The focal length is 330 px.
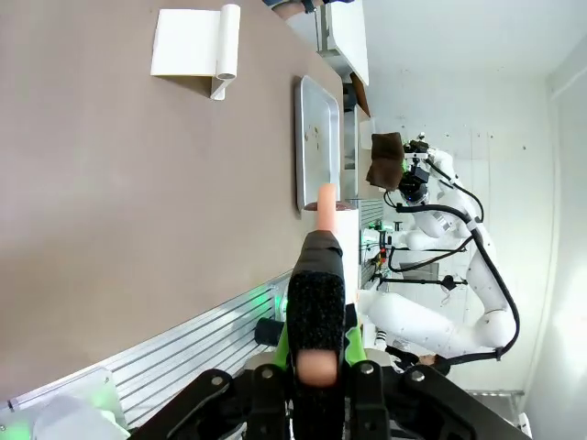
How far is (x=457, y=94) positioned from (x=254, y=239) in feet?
11.911

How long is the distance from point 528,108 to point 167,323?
4.057 m

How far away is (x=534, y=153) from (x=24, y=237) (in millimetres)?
4108

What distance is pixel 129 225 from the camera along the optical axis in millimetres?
358

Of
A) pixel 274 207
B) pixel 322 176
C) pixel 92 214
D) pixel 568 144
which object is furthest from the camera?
pixel 568 144

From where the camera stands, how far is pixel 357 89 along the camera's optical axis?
3.474 meters

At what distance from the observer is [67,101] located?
0.267m

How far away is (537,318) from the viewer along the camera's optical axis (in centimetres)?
307.3

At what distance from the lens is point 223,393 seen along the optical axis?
9.0 centimetres

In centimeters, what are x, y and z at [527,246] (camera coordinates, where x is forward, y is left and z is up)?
(310.9, -264.1, -23.9)

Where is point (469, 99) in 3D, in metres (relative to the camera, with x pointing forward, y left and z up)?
(3.242, -1.994, 1.425)

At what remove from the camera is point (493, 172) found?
323.1cm

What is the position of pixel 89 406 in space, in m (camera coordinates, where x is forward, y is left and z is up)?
(0.388, 0.312, -0.278)

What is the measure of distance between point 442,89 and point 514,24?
1.337m

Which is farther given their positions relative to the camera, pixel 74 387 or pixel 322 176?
pixel 322 176

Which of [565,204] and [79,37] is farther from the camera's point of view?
[565,204]

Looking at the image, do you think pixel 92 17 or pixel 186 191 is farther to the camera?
pixel 186 191

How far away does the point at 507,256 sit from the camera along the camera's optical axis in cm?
322.7

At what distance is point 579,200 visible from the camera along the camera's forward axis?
2439 millimetres

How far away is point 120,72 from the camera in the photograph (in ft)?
1.063

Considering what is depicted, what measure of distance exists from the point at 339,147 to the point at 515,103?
3286mm

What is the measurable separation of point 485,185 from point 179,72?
3.714m

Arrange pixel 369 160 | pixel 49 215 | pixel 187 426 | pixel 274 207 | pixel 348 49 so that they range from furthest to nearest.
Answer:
pixel 369 160
pixel 348 49
pixel 274 207
pixel 49 215
pixel 187 426
